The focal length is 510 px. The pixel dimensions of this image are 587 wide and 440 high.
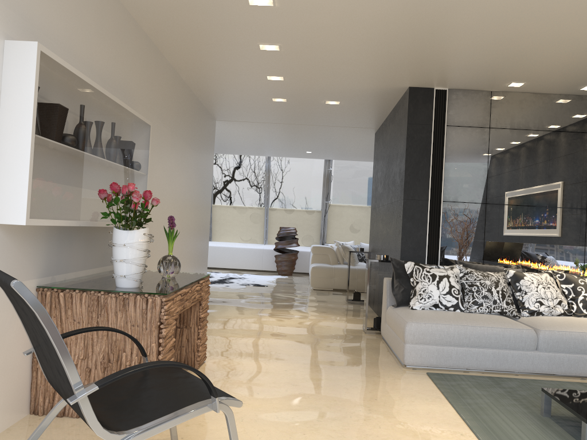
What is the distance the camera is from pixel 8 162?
254 cm

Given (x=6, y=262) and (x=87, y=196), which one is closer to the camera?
(x=6, y=262)

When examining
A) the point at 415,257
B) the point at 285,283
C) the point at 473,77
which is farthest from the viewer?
the point at 285,283

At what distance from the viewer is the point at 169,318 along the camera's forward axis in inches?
121

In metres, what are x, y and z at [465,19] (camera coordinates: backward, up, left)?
(-4.02, 1.58, -1.36)

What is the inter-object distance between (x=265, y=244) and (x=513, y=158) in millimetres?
8670

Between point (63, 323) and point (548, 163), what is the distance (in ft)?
17.4

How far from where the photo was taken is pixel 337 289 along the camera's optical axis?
34.4ft

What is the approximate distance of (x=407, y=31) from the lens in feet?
14.2

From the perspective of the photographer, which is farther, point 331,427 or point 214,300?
point 214,300

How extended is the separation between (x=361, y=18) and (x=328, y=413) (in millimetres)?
3007

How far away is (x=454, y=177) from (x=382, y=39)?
6.71 ft

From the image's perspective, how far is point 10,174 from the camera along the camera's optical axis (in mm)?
2535

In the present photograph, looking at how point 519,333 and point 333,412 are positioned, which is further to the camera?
point 519,333

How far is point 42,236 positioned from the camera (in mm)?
3022

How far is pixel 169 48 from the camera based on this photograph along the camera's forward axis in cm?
507

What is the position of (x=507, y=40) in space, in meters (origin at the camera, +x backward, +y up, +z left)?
(-4.38, 1.55, -1.84)

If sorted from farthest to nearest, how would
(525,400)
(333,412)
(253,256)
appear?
(253,256) → (525,400) → (333,412)

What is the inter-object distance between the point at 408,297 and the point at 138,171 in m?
2.90

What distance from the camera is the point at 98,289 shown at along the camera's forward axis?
9.84 feet

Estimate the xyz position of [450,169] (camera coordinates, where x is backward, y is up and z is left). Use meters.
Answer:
(-5.86, 0.59, -1.81)

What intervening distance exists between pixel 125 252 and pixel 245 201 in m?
10.7

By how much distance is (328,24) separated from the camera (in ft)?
14.0
